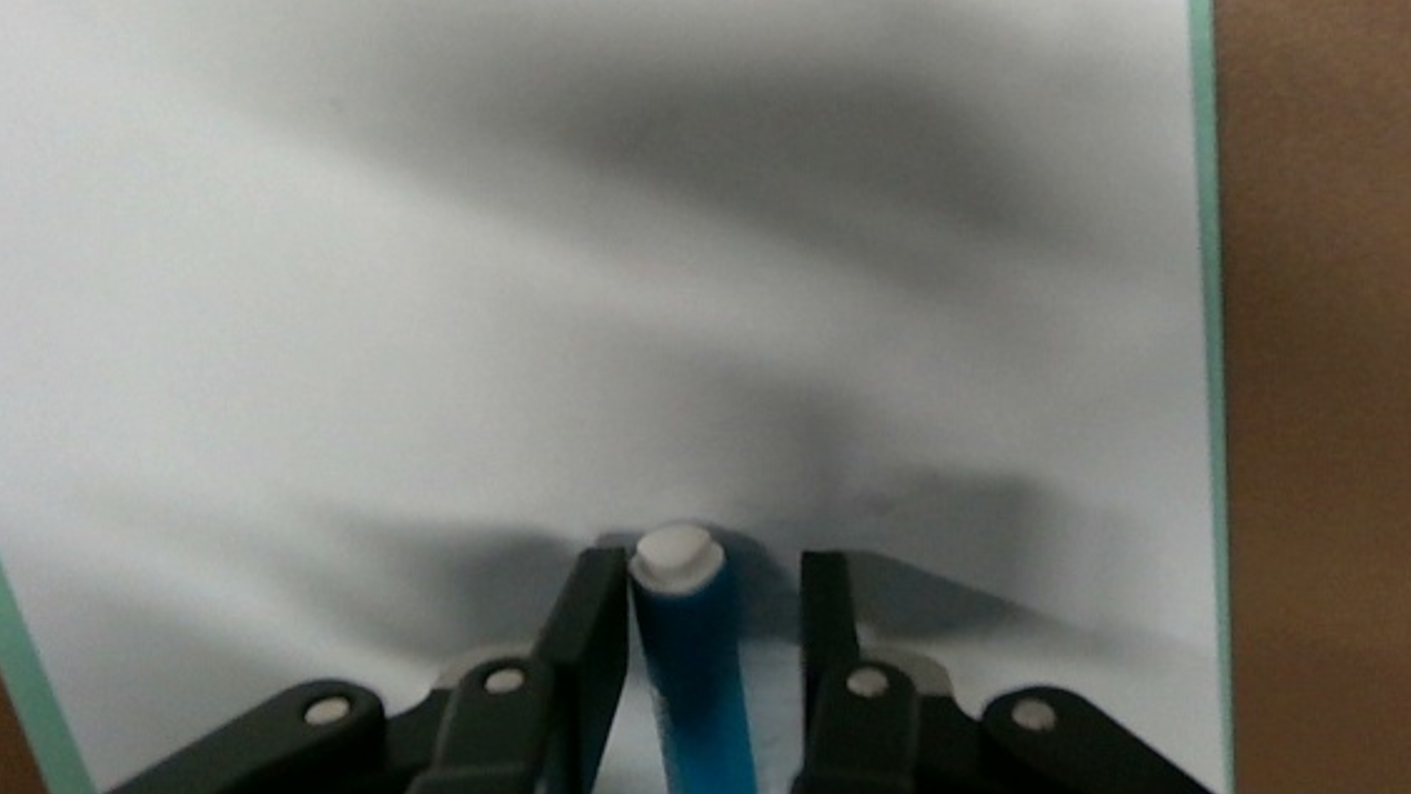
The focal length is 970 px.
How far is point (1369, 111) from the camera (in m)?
0.14
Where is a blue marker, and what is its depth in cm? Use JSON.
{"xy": [705, 710], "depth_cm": 15.6}
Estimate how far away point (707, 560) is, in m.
0.15
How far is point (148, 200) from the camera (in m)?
0.15
